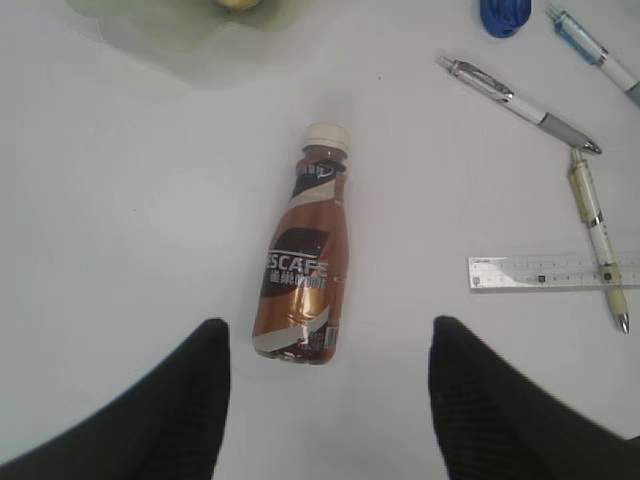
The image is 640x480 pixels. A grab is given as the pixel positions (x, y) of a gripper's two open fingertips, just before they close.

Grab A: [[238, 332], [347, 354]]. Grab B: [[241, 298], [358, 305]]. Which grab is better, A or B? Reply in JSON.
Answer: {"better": "B", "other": "off_balance"}

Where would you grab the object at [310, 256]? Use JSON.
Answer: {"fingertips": [[257, 230], [363, 248]]}

